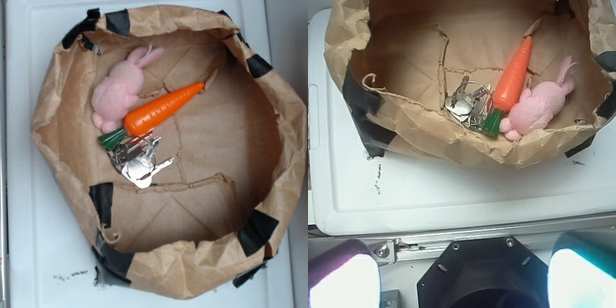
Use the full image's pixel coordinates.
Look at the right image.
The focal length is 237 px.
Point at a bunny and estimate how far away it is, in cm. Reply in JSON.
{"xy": [541, 102], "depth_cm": 24.2}
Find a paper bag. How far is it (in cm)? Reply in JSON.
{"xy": [417, 127], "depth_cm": 16.4}
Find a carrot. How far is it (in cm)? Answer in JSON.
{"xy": [513, 69], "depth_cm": 26.4}
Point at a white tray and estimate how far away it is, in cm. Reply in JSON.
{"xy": [473, 196], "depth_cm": 27.8}
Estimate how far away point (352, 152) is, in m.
0.286
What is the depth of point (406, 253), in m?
0.276
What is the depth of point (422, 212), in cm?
27.7
